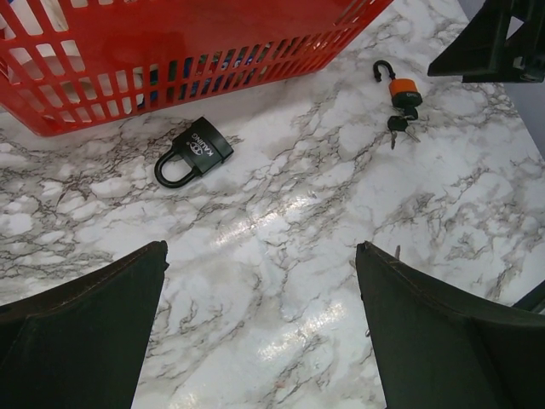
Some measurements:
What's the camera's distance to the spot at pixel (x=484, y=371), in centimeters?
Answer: I'd estimate 6.0 cm.
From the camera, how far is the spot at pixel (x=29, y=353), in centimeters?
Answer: 6.7 cm, roughly.
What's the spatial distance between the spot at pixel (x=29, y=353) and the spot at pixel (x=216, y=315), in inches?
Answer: roughly 12.3 in
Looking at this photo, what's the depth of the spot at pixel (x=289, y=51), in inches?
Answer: Looks like 15.1 in.
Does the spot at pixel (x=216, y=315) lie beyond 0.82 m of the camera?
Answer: Nope.
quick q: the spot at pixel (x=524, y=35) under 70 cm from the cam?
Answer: Yep.
